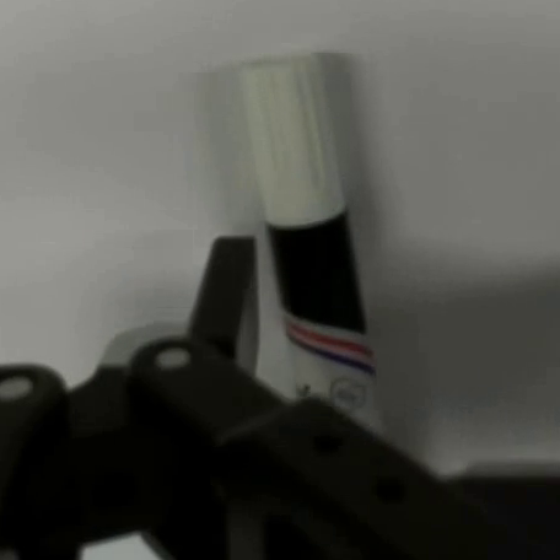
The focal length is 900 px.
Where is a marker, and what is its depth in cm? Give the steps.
Location: (295, 171)
Edge pixels: (272, 251), (351, 237)
Apparent size = √((351 − 272)² + (251 − 237)²) = 80 px
True size ≈ 1.5 cm
Depth = focal length × true size ÷ apparent size = 900 × 1.5 ÷ 80 = 16.9 cm
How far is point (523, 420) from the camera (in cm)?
18.8
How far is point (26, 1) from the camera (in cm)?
16.8
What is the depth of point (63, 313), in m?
0.185
